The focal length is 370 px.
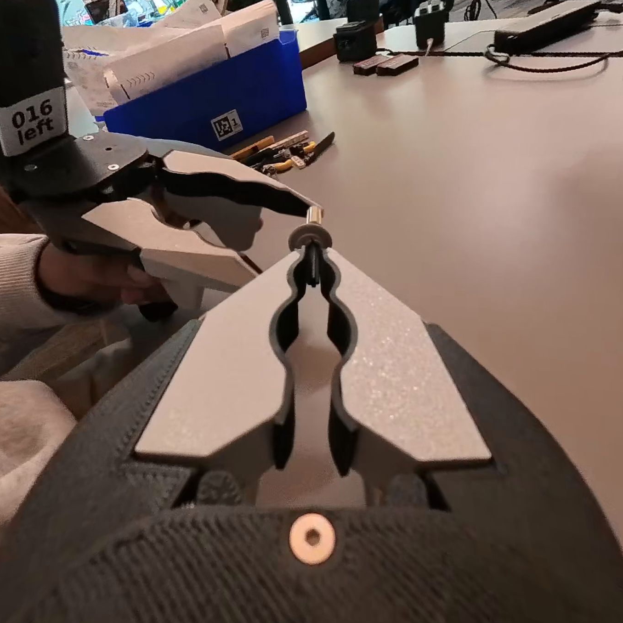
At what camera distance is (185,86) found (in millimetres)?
445

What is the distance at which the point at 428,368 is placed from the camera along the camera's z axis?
0.08 meters

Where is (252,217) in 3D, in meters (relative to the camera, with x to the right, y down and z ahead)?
(-0.036, -0.060, 0.223)

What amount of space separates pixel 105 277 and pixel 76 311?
0.07 meters

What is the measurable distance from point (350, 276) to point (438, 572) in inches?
3.01

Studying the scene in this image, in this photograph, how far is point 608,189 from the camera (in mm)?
255

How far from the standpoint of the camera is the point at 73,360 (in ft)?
1.02

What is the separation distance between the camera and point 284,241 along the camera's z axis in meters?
0.32

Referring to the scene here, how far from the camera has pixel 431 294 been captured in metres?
0.23

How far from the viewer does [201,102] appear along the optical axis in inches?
18.30

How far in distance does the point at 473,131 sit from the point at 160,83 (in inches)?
14.78

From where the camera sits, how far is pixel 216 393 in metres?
0.08

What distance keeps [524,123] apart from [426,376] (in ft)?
1.26

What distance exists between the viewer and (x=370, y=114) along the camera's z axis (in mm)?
471

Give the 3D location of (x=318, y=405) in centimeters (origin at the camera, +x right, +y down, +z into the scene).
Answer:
(0.4, 4.9, 20.4)

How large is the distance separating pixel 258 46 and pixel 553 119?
36.4 cm

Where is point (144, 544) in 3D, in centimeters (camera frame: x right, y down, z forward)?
(-2.2, 3.0, 5.2)
